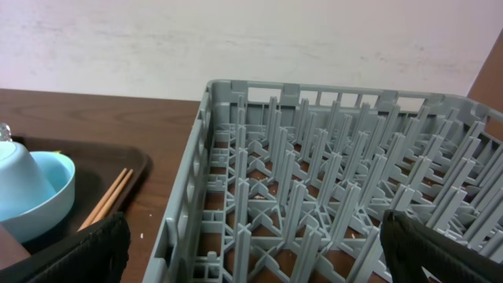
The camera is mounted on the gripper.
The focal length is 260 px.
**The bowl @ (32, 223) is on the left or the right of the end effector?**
Left

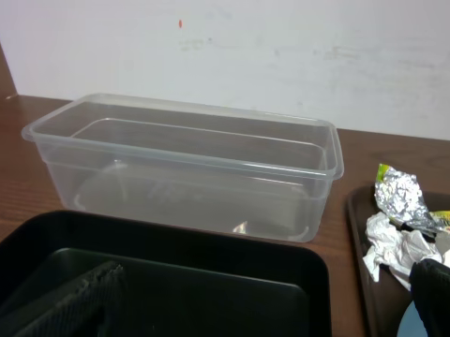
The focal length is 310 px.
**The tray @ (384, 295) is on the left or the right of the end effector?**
Right

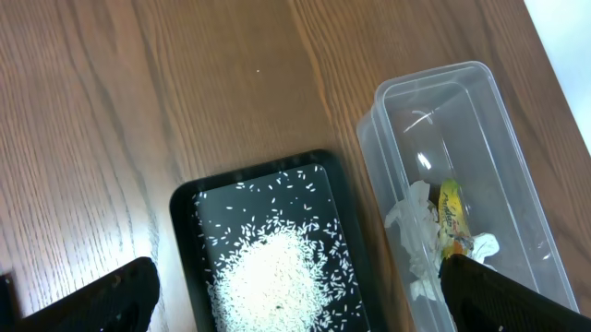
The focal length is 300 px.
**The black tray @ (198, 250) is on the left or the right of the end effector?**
Left

